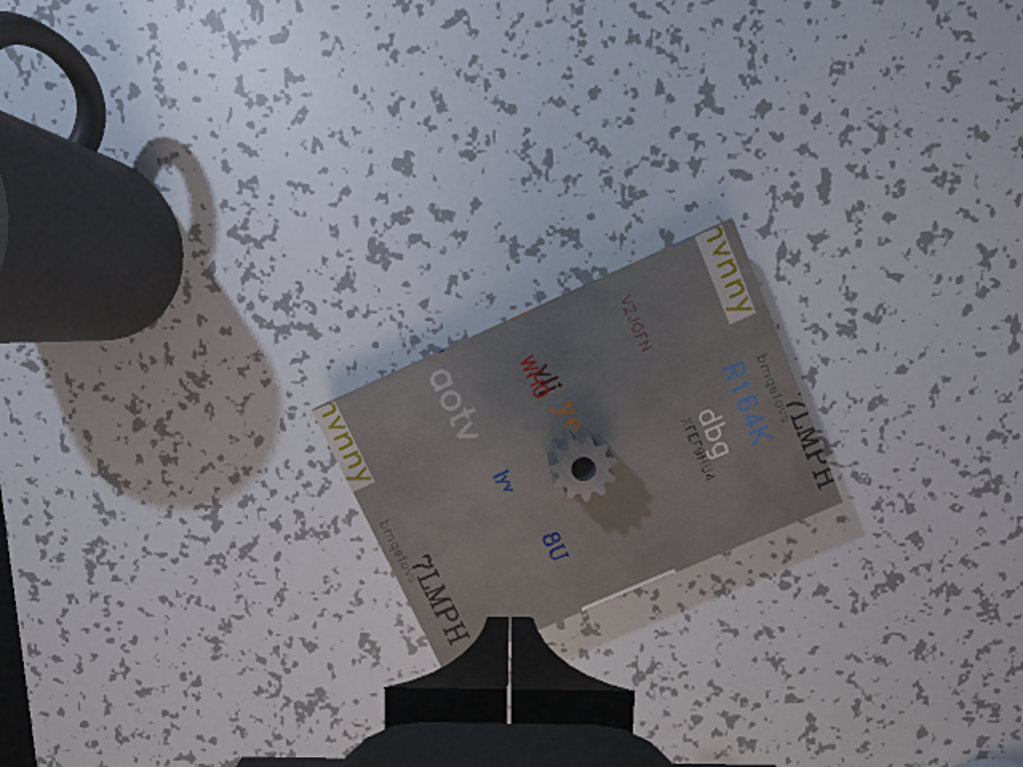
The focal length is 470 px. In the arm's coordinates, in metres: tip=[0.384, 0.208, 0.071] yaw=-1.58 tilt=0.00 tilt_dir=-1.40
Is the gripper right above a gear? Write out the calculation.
Gear: pixel (584, 473)
Spot straight below the gripper: (510, 534)
Gap right in the image ≈ 0.032 m
Gap up in the image ≈ 0.034 m
Image right, in the arm's axes = (cos(yaw), sin(yaw)) = (cos(-1.58), sin(-1.58)) = (-0.009, -1.000)
Image up, in the arm's axes = (-sin(yaw), cos(yaw)) = (1.000, -0.009)
Move = gap right · image right + gap up · image up = 0.032 · (-0.009, -1.000) + 0.034 · (1.000, -0.009) = (0.034, -0.032) m
Goal = tip + move = (0.384, 0.208) + (0.034, -0.032) = (0.418, 0.176) m
Length of the move = √(0.034² + (-0.032)²) = 0.047 m
Lined up (within 0.02 m)? 0.047 ≥ 0.02, so no
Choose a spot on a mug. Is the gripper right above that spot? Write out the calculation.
Mug: pixel (77, 219)
Spot straight below the gripper: (510, 534)
Gap right in the image ≈ -0.166 m
Gap up in the image ≈ 0.137 m
Image right, in the arm's axes = (cos(yaw), sin(yaw)) = (cos(-1.58), sin(-1.58)) = (-0.009, -1.000)
Image up, in the arm's axes = (-sin(yaw), cos(yaw)) = (1.000, -0.009)
Move = gap right · image right + gap up · image up = -0.166 · (-0.009, -1.000) + 0.137 · (1.000, -0.009) = (0.138, 0.165) m
Goal = tip + move = (0.384, 0.208) + (0.138, 0.165) = (0.522, 0.373) m
Length of the move = √(0.138² + 0.165²) = 0.215 m
Lined up (within 0.02 m)? 0.215 ≥ 0.02, so no
